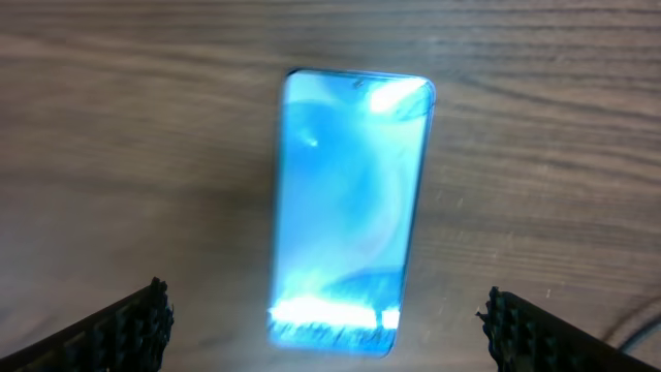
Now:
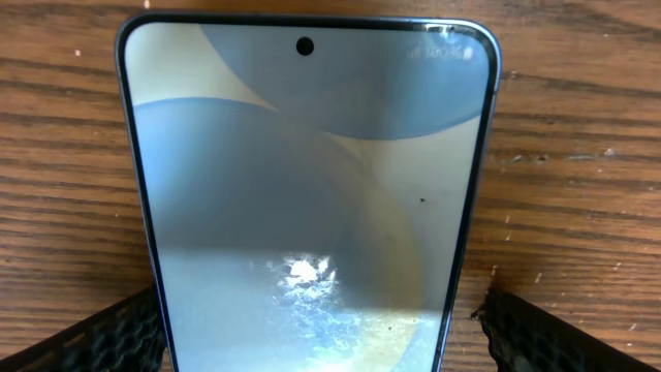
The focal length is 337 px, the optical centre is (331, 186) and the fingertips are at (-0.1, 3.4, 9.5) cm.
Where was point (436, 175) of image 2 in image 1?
[405, 144]
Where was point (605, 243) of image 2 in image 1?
[491, 185]
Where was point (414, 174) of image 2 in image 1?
[396, 143]
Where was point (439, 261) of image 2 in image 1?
[408, 188]
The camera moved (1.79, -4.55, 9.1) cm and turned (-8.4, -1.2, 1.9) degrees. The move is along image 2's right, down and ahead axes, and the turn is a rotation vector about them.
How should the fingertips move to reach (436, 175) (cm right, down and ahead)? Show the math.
In image 1: (405, 144)
Lens distortion: small
With the camera's turn undone = (405, 144) rotated by (8.4, 1.2, -1.9) degrees = (412, 90)
Disparity in y = 90 - 175 = -85 px
Pixels from centre = 90 - 186 = -96 px
Depth = (focal length · move down - pixels from centre · move ahead) / disparity = (337 · (-4.55) - (-96) · 9.1) / (-85) = (-1533.35 - (-873.6)) / (-85) = -659.75 / (-85) = 7.8 cm
Right of the camera = (x - centre x) · depth / focal length = (436 - 331) · 7.8 / 337 = 2.4 cm
Down from the camera = (y - centre y) · depth / focal length = (175 - 186) · 7.8 / 337 = -0.3 cm
Offset = (right, down, depth) - fingertips = (2.4, -0.3, 7.8) - (-0.1, 3.4, 9.5) = (2.5, -3.7, -1.7) cm
Would closing now pinch that exact spot? no
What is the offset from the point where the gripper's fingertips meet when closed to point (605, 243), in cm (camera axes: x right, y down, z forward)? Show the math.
In image 1: (491, 185)
Lens distortion: small
With the camera's turn undone = (491, 185) rotated by (8.4, 1.2, -1.9) degrees = (501, 129)
Disparity in y = 129 - 243 = -114 px
Pixels from centre = 129 - 186 = -57 px
Depth = (focal length · move down - pixels from centre · move ahead) / disparity = (337 · (-4.55) - (-57) · 9.1) / (-114) = (-1533.35 - (-518.7)) / (-114) = -1014.65 / (-114) = 8.9 cm
Right of the camera = (x - centre x) · depth / focal length = (605 - 331) · 8.9 / 337 = 7.2 cm
Down from the camera = (y - centre y) · depth / focal length = (243 - 186) · 8.9 / 337 = 1.5 cm
Offset = (right, down, depth) - fingertips = (7.2, 1.5, 8.9) - (-0.1, 3.4, 9.5) = (7.3, -1.9, -0.6) cm
Would closing now pinch that exact spot? no
